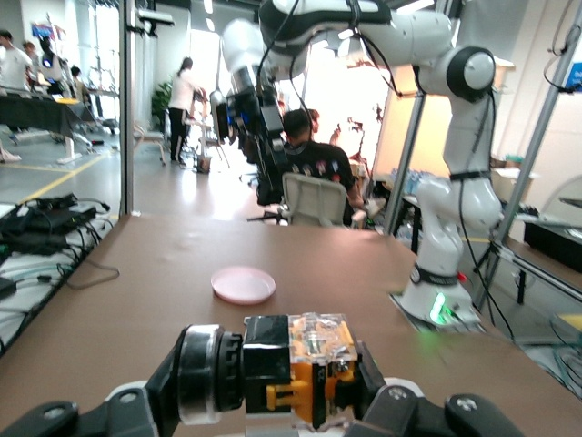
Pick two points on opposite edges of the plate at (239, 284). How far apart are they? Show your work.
Real size ≈ 18.2 cm
Edges: (212, 285), (275, 285)
Apparent size = 275 - 212 = 63 px
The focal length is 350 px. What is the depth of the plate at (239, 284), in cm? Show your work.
Distance = focal length × real size / apparent size = 350 × 18.2 / 63 = 101.1 cm
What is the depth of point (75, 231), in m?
1.176
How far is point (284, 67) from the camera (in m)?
0.722
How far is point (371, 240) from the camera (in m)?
1.589
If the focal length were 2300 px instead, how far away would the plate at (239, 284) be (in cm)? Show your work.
Distance = focal length × real size / apparent size = 2300 × 18.2 / 63 = 664.4 cm
